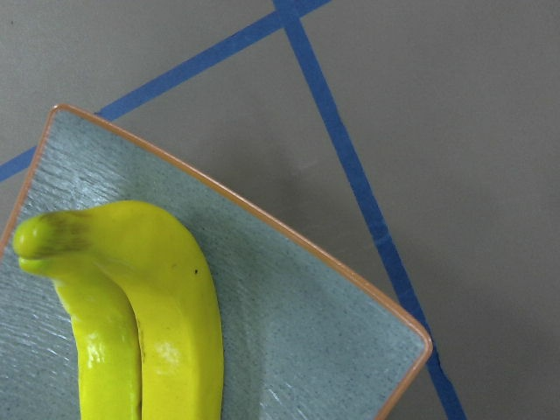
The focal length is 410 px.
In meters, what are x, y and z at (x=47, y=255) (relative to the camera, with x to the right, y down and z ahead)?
(-0.086, 0.016, 0.150)

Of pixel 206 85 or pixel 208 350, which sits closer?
pixel 208 350

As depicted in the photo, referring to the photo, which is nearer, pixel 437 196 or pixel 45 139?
pixel 45 139

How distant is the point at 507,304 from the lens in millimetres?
226

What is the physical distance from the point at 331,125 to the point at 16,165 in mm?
219

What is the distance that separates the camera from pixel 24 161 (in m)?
0.28

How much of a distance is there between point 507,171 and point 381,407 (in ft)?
0.45

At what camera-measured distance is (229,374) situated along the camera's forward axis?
228 mm

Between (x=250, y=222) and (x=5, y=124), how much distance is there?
20.7 cm

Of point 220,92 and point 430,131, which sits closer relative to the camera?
point 430,131

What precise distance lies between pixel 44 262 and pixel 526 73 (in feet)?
0.79

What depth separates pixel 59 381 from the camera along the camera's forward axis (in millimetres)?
242

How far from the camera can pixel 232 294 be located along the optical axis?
8.50 inches

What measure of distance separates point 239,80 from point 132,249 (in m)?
0.12

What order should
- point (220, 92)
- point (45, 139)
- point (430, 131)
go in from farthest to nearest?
point (220, 92), point (430, 131), point (45, 139)

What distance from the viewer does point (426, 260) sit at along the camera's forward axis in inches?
9.11

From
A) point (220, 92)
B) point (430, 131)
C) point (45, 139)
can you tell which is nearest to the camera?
point (45, 139)

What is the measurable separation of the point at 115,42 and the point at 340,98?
0.478 ft

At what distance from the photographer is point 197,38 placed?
242mm

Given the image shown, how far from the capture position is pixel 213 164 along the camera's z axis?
0.25 m

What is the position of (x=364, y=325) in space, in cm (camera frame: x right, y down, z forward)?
(3.8, 5.1, 18.3)

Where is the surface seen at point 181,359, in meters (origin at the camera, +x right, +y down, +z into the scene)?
(-0.049, 0.073, 0.201)

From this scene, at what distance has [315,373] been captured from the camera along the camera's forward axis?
20.1 centimetres
